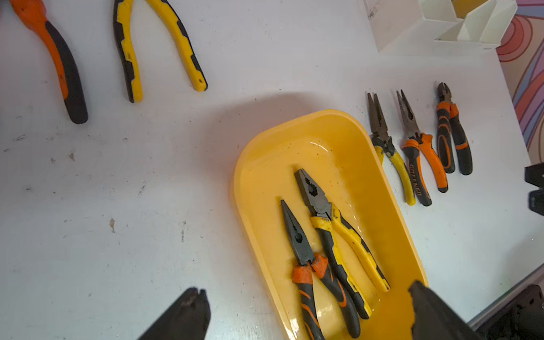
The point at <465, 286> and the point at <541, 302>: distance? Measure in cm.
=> 20.4
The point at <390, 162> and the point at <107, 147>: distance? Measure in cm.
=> 34.1
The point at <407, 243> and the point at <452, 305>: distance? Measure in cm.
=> 17.8
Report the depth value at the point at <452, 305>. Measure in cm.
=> 37.9
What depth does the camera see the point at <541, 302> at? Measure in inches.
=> 17.6
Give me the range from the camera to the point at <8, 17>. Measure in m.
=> 0.247
